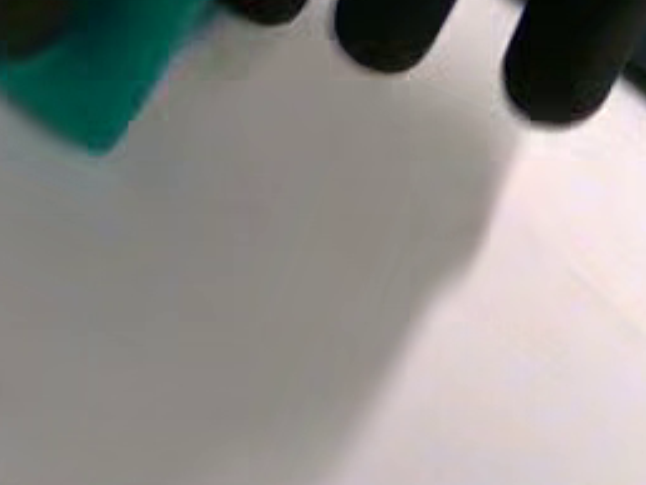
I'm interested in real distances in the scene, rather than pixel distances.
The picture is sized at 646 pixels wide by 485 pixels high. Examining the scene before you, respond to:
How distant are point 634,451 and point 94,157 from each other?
88mm

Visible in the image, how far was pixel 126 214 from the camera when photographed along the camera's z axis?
12.3 cm

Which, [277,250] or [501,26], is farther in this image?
[501,26]

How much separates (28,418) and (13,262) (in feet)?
0.060

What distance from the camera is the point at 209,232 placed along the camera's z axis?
129 mm

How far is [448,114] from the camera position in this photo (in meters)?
0.170

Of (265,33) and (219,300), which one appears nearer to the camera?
(219,300)

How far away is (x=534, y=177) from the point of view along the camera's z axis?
17.5 cm

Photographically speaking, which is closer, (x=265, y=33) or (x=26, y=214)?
(x=26, y=214)

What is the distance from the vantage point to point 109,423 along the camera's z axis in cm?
10.7

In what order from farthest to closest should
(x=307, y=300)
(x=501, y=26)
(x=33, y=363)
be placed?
(x=501, y=26) > (x=307, y=300) > (x=33, y=363)

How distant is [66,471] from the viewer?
10.2 cm

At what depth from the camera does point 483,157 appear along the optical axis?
0.555 feet

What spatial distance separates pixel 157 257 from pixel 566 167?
0.089m

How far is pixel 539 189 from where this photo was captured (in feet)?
0.568

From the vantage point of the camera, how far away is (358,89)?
0.527 ft

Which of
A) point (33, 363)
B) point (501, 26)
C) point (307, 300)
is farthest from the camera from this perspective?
point (501, 26)

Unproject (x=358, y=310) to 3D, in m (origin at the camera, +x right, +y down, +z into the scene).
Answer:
(0.004, 0.009, 0.136)

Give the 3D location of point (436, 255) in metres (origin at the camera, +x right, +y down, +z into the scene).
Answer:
(0.017, 0.002, 0.151)

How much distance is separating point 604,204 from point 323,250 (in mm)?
66

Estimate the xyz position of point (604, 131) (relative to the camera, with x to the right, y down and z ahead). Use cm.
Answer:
(5.4, -2.2, 19.4)
